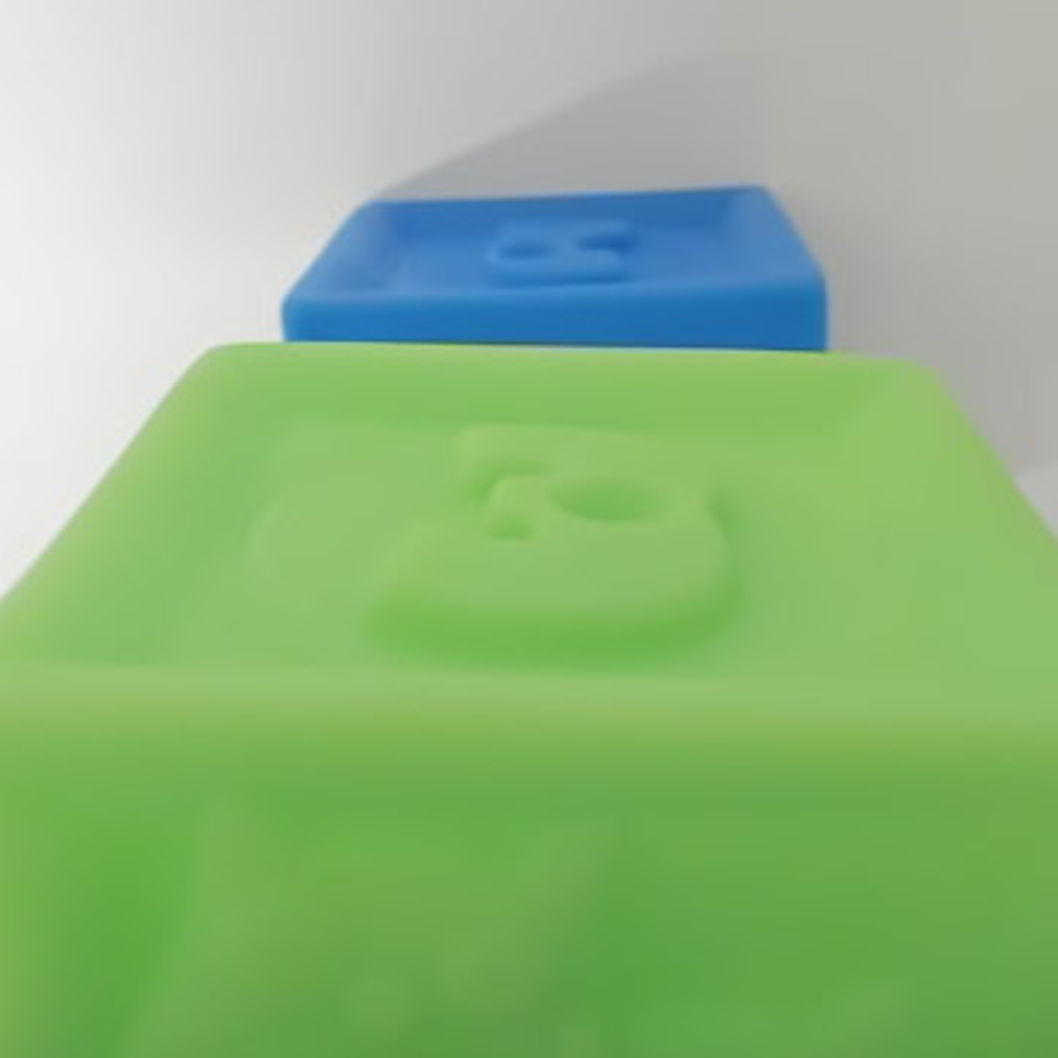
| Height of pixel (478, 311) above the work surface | 5.1 centimeters |
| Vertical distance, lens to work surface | 19.0 centimeters |
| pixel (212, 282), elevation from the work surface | 0.0 centimeters |
